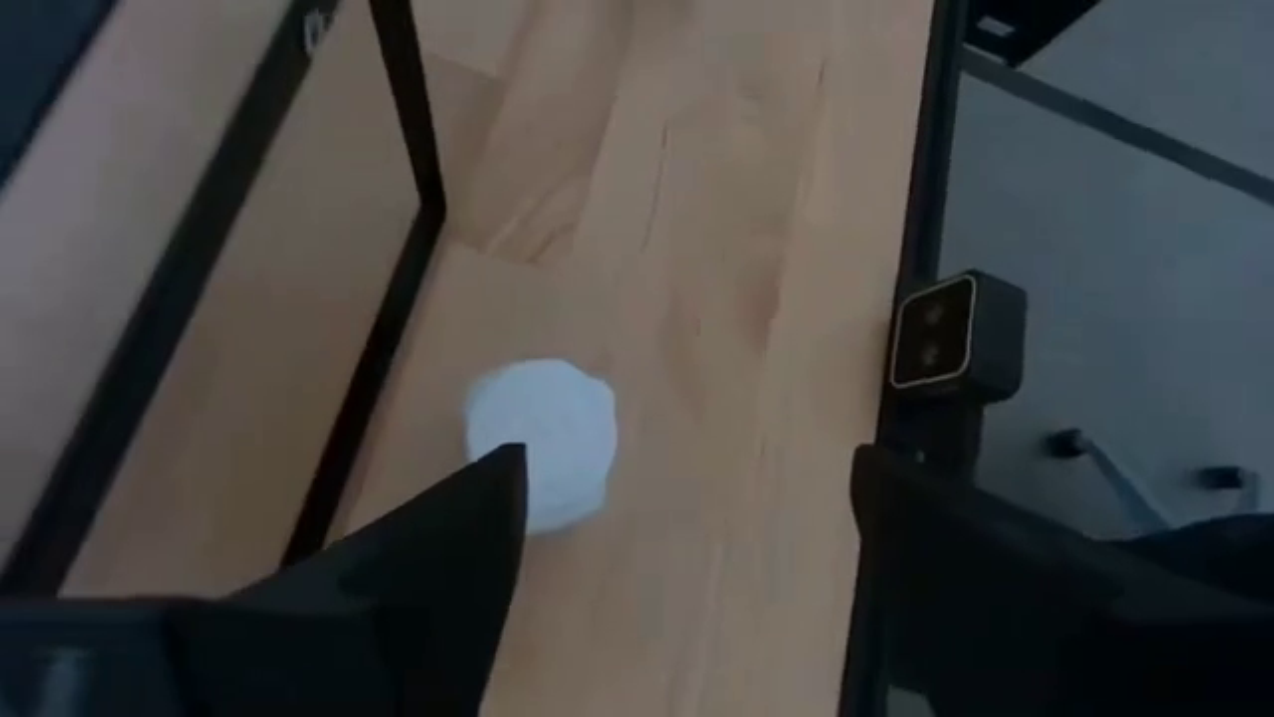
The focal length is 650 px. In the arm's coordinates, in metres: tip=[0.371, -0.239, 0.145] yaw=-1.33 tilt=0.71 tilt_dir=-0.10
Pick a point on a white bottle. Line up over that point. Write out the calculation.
White bottle: pixel (542, 443)
Going straight down, the gripper lands at: (563, 529)
Offset right in the picture ≈ -0.019 m
Offset up in the picture ≈ 0.017 m
Picture right, in the arm's axes = (cos(yaw), sin(yaw)) = (cos(-1.33), sin(-1.33)) = (0.238, -0.971)
Picture up, in the arm's axes = (-sin(yaw), cos(yaw)) = (0.971, 0.238)
Move = offset right × picture right + offset up × picture up = -0.019 × (0.238, -0.971) + 0.017 × (0.971, 0.238) = (0.012, 0.022) m
Target = tip + move = (0.371, -0.239) + (0.012, 0.022) = (0.383, -0.217) m
Length of the move = √(0.012² + 0.022²) = 0.025 m
Lined up before moving (within 0.02 m)? 0.025 ≥ 0.02, so no
